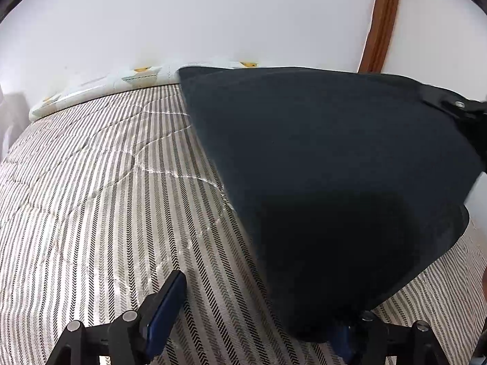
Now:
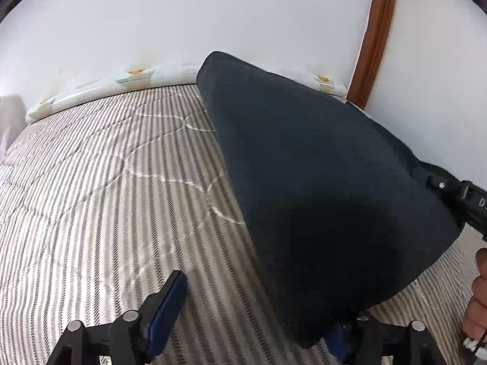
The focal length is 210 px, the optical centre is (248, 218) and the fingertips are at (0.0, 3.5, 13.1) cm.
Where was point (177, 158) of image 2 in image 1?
[190, 155]
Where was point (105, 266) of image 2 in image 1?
[118, 264]
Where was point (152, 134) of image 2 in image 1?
[161, 131]
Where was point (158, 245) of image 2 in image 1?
[175, 241]
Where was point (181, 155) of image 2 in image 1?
[193, 152]
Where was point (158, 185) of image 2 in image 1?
[171, 181]
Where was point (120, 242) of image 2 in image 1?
[135, 239]
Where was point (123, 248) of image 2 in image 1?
[137, 245]
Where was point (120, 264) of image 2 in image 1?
[135, 261]
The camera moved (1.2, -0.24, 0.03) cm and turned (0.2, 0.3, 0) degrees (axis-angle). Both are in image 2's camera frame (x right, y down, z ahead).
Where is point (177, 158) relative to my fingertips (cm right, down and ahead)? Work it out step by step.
In image 1: (190, 155)
Lens distortion: too large to triangulate
Depth ≈ 20.3 cm
Right of the camera ≈ -7.3 cm
Down from the camera ≈ -6.3 cm
From the fingertips = (right, down, depth) - fingertips = (-7.3, -6.3, 20.3) - (0.0, 3.5, 13.1) = (-7.3, -9.8, 7.2) cm
Between the fingers? no
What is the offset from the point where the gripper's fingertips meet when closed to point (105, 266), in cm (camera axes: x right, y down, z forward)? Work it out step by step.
In image 1: (118, 264)
Lens distortion: too large to triangulate
Depth ≈ 12.0 cm
Right of the camera ≈ -10.0 cm
Down from the camera ≈ 3.3 cm
From the fingertips = (right, down, depth) - fingertips = (-10.0, 3.3, 12.0) - (0.0, 3.5, 13.1) = (-10.0, -0.2, -1.1) cm
Between the fingers? no
